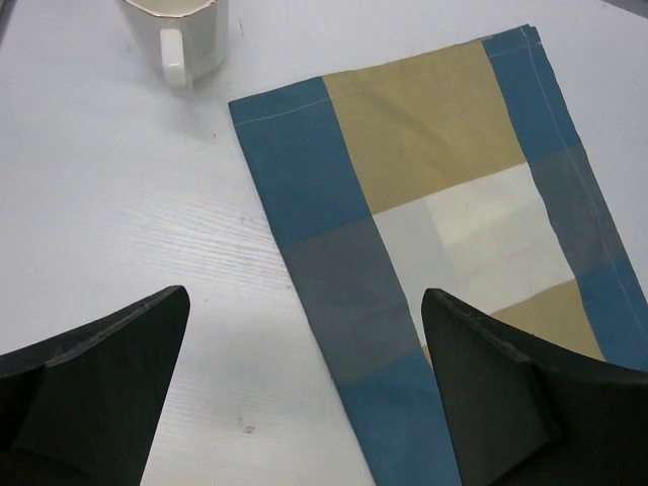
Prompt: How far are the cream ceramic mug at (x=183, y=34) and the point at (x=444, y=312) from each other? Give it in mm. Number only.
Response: 270

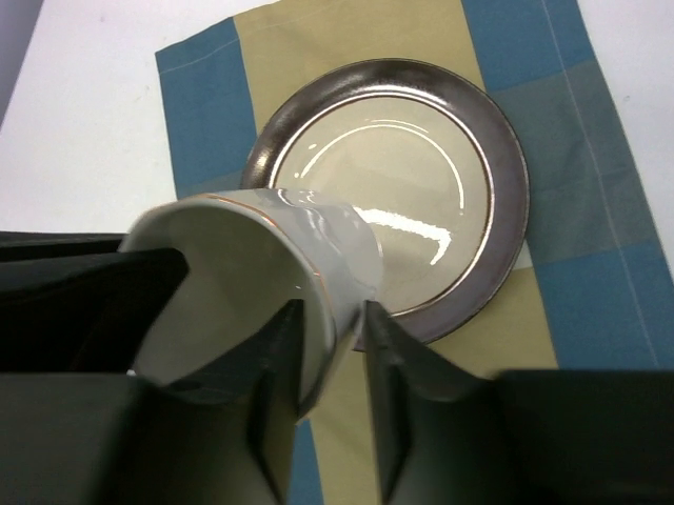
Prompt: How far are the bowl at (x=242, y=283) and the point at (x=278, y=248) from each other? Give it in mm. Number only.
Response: 23

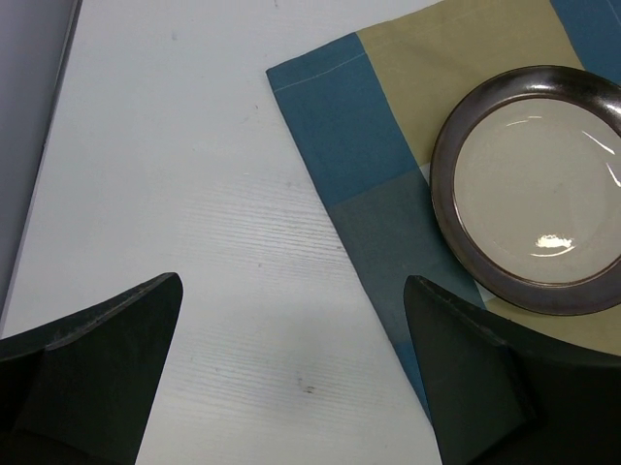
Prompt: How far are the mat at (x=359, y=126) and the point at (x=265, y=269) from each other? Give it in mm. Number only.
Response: 162

